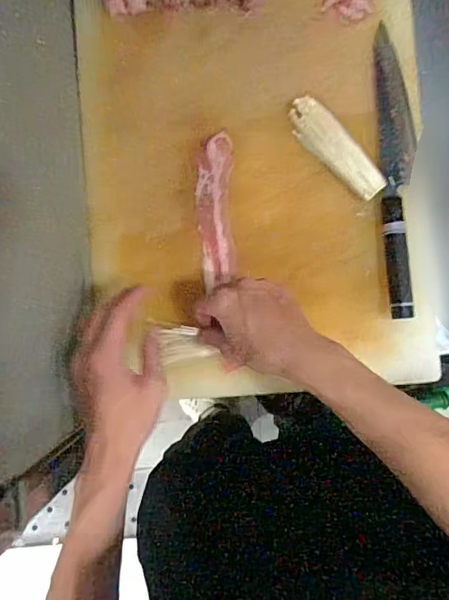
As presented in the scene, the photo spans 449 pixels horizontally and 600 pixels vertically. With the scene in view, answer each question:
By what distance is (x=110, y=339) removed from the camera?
42.2 centimetres

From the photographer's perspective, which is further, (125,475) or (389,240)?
(389,240)

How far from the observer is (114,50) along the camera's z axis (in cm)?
55.5

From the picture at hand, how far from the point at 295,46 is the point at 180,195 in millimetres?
229

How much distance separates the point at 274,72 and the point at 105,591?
1.870 ft

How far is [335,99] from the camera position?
0.57 m

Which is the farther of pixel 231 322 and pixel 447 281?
pixel 447 281

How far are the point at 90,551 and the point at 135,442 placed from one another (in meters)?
0.09

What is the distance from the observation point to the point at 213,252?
1.817 feet

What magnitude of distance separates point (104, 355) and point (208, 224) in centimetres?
21.4

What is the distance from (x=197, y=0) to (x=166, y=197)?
229mm

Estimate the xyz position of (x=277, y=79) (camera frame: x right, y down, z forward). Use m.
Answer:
(0.065, -0.270, 0.578)

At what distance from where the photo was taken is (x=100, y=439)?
1.327 ft

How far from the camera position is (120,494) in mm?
405

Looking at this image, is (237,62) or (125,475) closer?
(125,475)

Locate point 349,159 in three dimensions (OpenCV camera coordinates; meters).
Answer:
(0.142, -0.160, 0.536)

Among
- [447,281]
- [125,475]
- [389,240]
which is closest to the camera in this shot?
[125,475]

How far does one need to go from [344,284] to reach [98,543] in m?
0.37

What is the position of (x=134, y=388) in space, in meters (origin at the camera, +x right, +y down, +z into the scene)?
(-0.082, 0.080, 0.427)

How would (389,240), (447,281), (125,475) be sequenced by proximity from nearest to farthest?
1. (125,475)
2. (389,240)
3. (447,281)

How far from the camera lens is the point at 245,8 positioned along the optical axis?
1.824 feet

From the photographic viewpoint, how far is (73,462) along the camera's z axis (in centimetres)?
43.8

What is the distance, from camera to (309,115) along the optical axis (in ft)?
1.77
